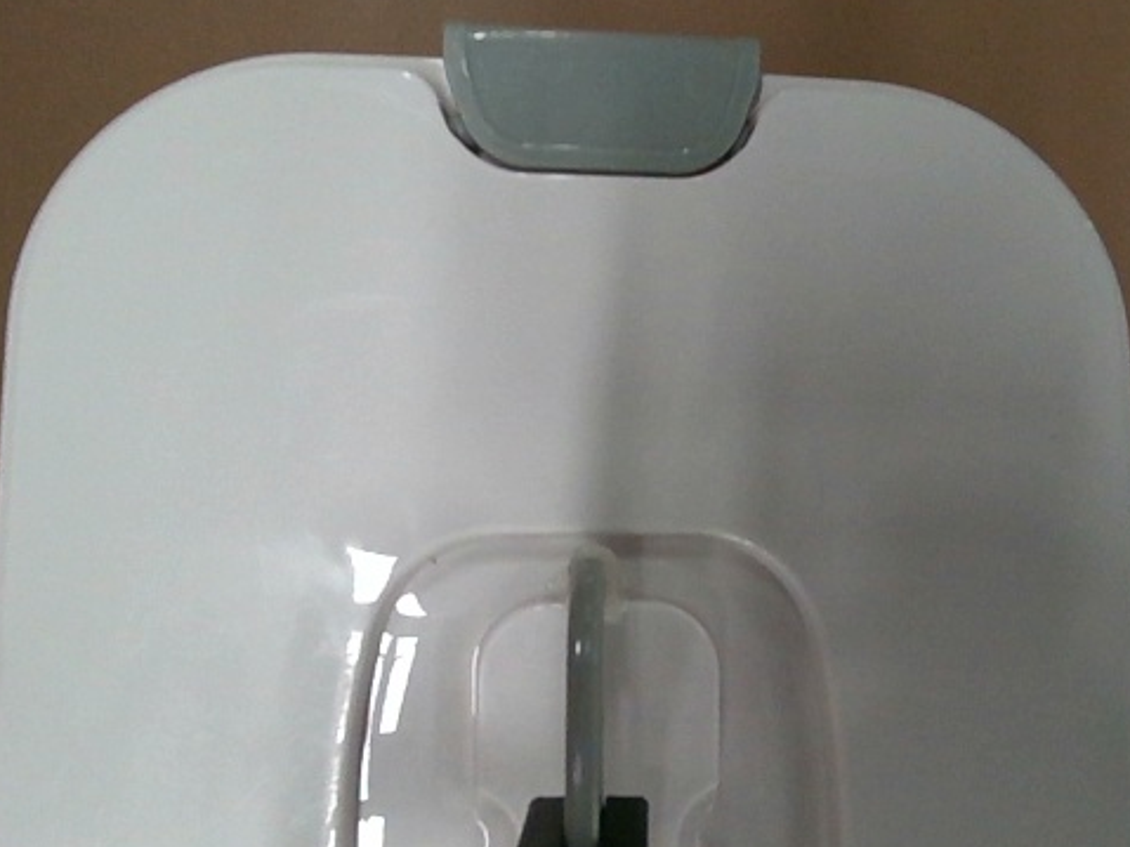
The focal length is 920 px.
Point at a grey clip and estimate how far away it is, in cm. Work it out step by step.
Pixel: (548, 97)
Endpoints: (453, 94), (748, 110)
Apparent size = √((748 - 453)² + (110 - 94)²) = 295 px
Physical size ≈ 6.3 cm
Depth = focal length × physical size / apparent size = 920 × 6.3 / 295 = 19.6 cm
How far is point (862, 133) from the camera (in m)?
0.210
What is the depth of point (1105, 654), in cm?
20.2
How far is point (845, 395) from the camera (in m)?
0.207
